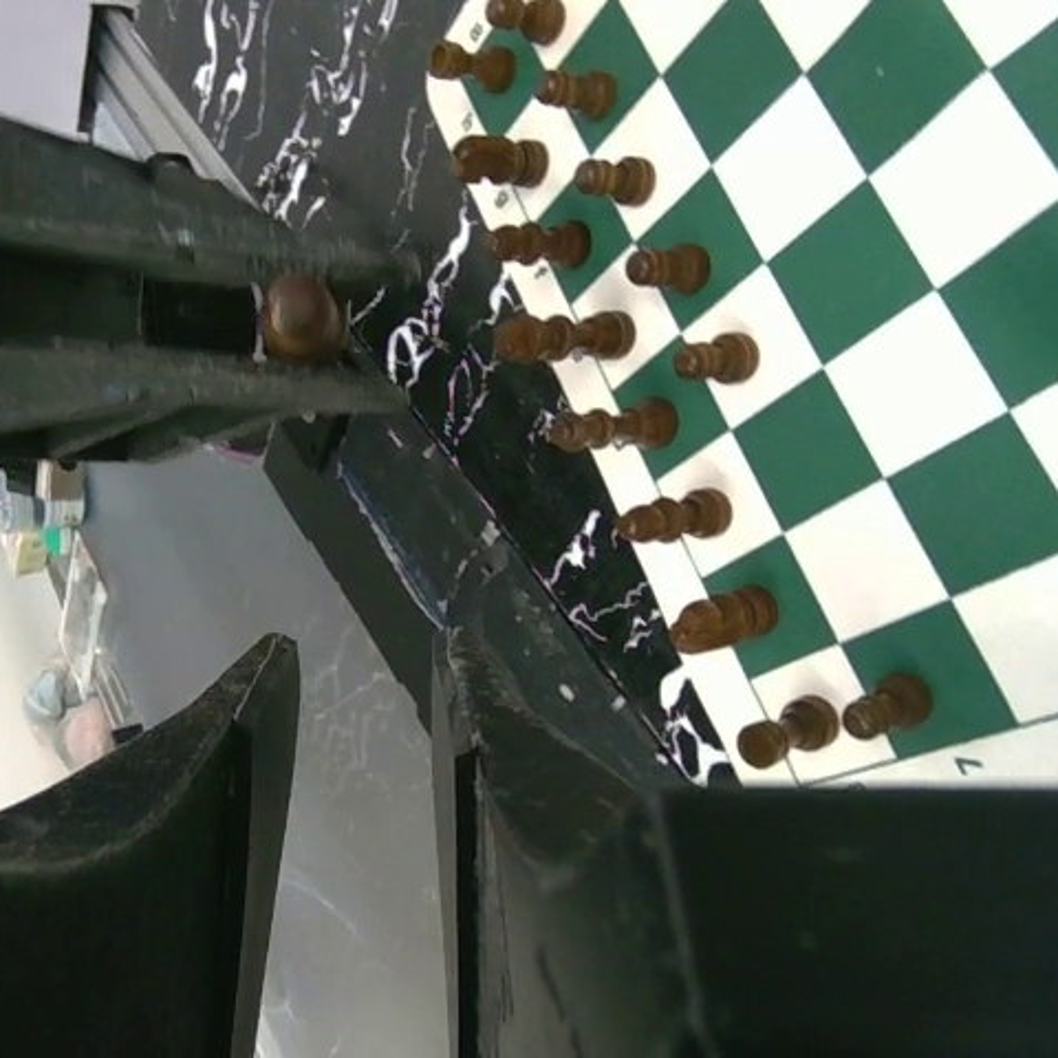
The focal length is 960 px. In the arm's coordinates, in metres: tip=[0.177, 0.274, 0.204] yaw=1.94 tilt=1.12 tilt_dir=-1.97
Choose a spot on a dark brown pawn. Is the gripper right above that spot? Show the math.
Dark brown pawn: at (891, 710)
Spot straight below the gripper: (950, 524)
Error right in the image ≈ -0.006 m
Error up in the image ≈ -0.051 m
Image right, in the arm's axes = (cos(yaw), sin(yaw)) = (cos(1.94), sin(1.94)) = (-0.361, 0.933)
Image up, in the arm's axes = (-sin(yaw), cos(yaw)) = (-0.933, -0.361)
Move = error right × image right + error up × image up = -0.006 × (-0.361, 0.933) + (-0.051) × (-0.933, -0.361) = (0.050, 0.013) m
New position = tip + move = (0.177, 0.274) + (0.050, 0.013) = (0.227, 0.287) m
Length of the move = √(0.050² + 0.013²) = 0.052 m
Lined up (within 0.02 m)? 0.052 ≥ 0.02, so no
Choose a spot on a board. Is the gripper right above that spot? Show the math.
Board: at (1001, 197)
Spot straight below the gripper: (950, 524)
Error right in the image ≈ 0.005 m
Error up in the image ≈ 0.083 m
Image right, in the arm's axes = (cos(yaw), sin(yaw)) = (cos(1.94), sin(1.94)) = (-0.361, 0.933)
Image up, in the arm's axes = (-sin(yaw), cos(yaw)) = (-0.933, -0.361)
Move = error right × image right + error up × image up = 0.005 × (-0.361, 0.933) + 0.083 × (-0.933, -0.361) = (-0.079, -0.025) m
New position = tip + move = (0.177, 0.274) + (-0.079, -0.025) = (0.098, 0.249) m
Length of the move = √((-0.079)² + (-0.025)²) = 0.083 m
Lined up (within 0.02 m)? 0.083 ≥ 0.02, so no
